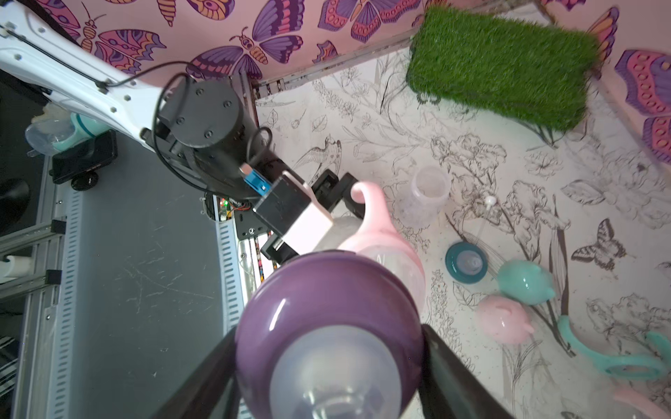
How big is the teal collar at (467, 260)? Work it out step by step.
Actual size ~ 6.5 cm
Edges: (454, 278), (478, 247)
Size in pixels = sqrt((478 - 454)**2 + (278 - 247)**2) = 39 px
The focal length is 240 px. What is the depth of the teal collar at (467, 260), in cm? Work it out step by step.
Distance from the camera = focal length * actual size / size in pixels = 240 * 6.5 / 39 = 40.0 cm
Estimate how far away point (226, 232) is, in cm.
51.0
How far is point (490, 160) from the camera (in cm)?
47.4
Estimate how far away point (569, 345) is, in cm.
37.7
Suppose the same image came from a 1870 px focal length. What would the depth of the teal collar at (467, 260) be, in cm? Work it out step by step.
Distance from the camera = focal length * actual size / size in pixels = 1870 * 6.5 / 39 = 311.7 cm
